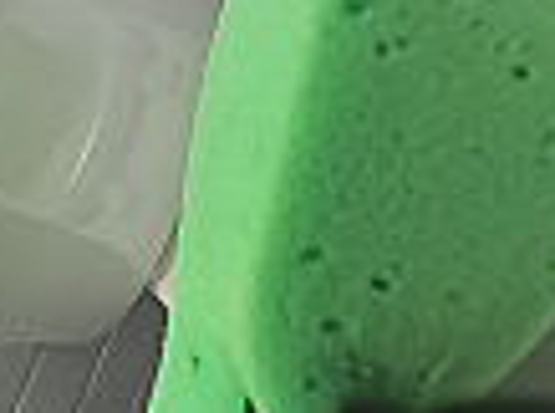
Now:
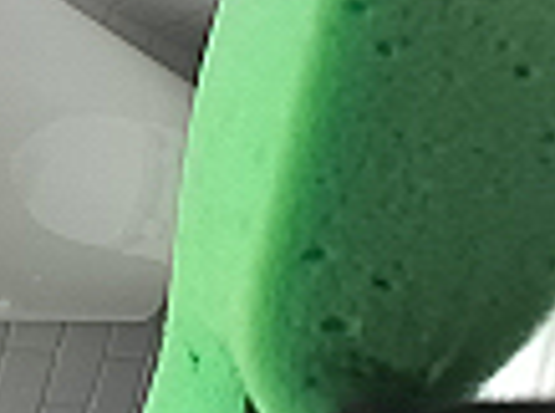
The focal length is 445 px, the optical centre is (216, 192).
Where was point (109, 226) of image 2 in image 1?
[13, 219]
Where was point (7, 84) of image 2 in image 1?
out of view
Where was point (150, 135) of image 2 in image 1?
[104, 45]
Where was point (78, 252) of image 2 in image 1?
out of view
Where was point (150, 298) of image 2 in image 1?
[96, 323]
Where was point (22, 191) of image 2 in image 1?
out of view
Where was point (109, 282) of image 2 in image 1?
[19, 306]
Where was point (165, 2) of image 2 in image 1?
out of view
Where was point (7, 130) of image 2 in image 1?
out of view
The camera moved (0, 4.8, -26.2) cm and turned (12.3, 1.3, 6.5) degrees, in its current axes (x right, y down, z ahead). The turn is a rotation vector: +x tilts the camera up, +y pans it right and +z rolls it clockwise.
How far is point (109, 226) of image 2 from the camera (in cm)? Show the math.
Match in image 1: (13, 219)
Lens distortion: small
Without the rotation = (13, 219) rotated by (-12.3, -1.3, -6.5) degrees = (2, 344)
Parallax in y = 344 - 226 = 118 px
Pixels from centre = 344 - 192 = 152 px
Depth = (focal length * move down - pixels from centre * move ahead) / parallax = (445 * 4.8 - 152 * (-26.2)) / 118 = (2136 - (-3982.4)) / 118 = 6118.4 / 118 = 51.9 cm
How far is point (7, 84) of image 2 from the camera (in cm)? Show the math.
Match in image 1: out of view, so can't triangulate
Depth by eye: about 44.4 cm
